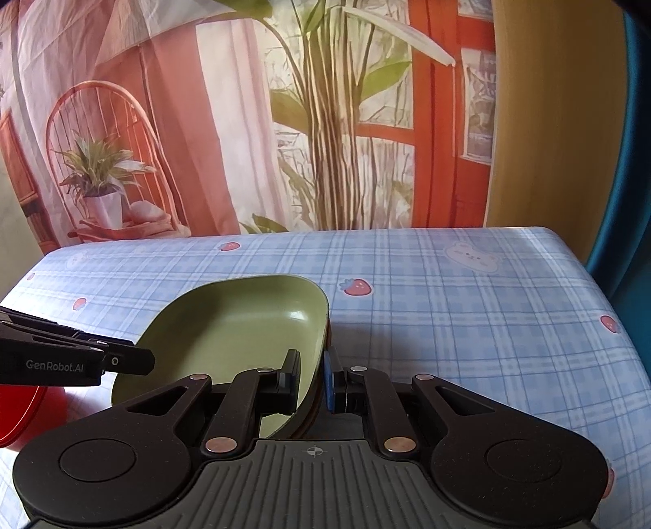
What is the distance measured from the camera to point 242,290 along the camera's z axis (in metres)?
0.223

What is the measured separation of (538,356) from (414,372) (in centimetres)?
11.1

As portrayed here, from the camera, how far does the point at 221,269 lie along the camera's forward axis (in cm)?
34.1

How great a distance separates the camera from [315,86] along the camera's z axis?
33.0 centimetres

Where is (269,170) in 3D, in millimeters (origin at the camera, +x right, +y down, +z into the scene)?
(-64, -170, 431)

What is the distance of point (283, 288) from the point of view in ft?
0.692

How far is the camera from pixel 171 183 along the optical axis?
48.7 cm

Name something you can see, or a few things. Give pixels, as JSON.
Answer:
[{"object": "red dish", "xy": [18, 411]}]

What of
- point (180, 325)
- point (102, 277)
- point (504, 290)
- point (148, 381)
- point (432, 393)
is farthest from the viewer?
point (102, 277)

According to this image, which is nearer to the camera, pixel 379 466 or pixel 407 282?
pixel 379 466

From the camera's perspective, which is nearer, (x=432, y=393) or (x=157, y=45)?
(x=432, y=393)

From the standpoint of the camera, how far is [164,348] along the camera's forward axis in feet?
0.641

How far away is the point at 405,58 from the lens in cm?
28.0

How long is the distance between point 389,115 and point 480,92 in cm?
12.6

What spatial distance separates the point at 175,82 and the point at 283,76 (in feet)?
0.572

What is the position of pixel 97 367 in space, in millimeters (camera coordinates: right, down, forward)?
(-120, 46, 133)

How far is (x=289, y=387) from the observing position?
0.099 metres

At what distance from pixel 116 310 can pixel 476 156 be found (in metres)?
0.484
